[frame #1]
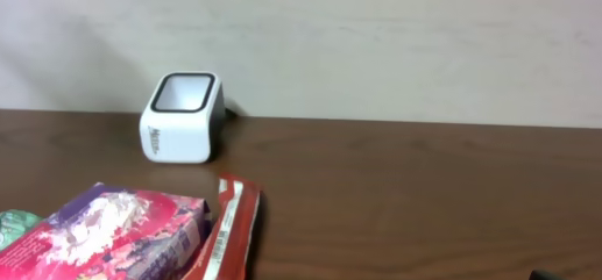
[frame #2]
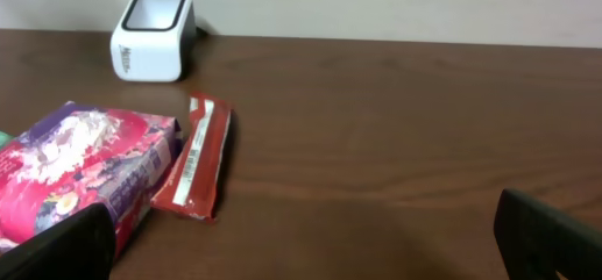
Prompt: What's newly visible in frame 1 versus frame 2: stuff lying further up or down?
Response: up

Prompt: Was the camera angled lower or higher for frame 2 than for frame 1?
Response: lower

